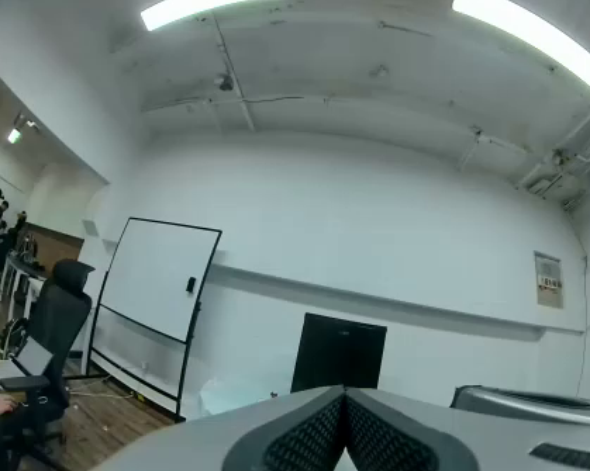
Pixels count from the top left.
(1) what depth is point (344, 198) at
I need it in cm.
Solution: 180.1
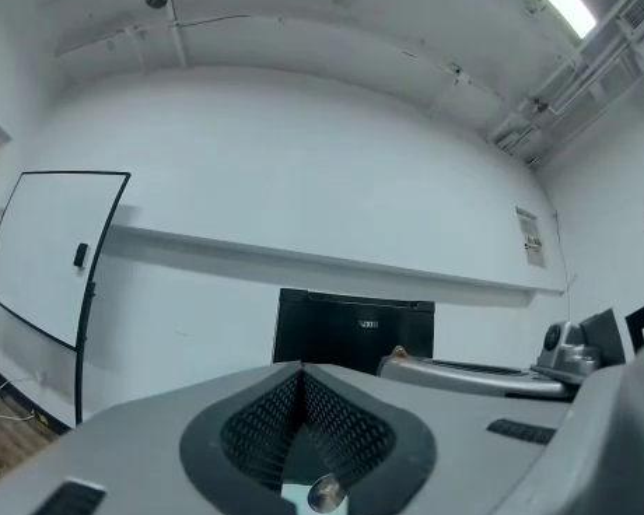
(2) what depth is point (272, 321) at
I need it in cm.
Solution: 103.6
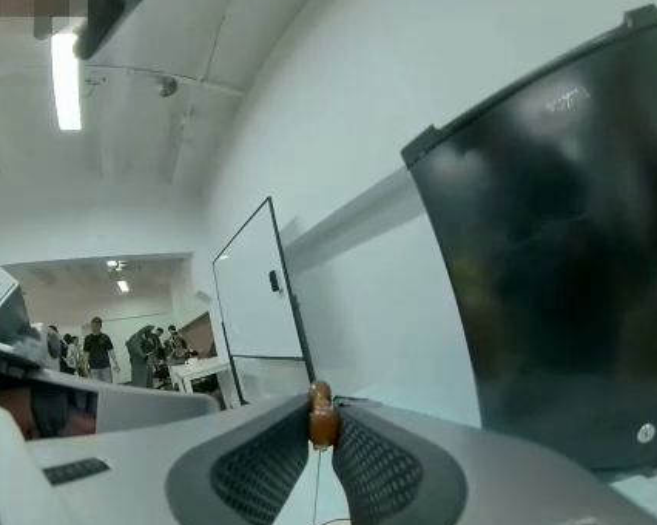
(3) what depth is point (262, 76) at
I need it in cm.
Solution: 158.8
